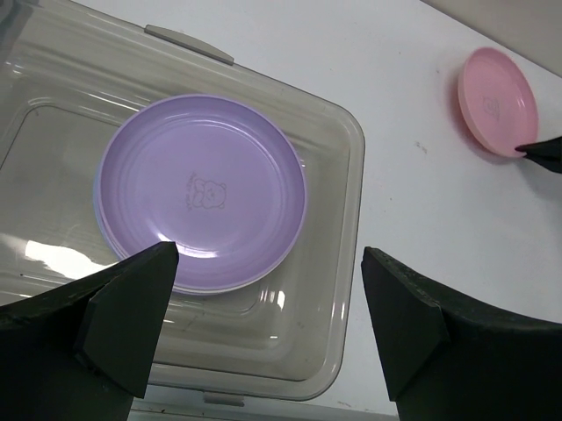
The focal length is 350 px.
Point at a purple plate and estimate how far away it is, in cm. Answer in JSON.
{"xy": [198, 173], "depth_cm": 34.3}
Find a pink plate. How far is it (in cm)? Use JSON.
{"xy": [498, 105], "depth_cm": 62.4}
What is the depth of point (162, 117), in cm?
33.6
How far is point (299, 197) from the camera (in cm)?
36.1
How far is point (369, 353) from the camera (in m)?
0.426
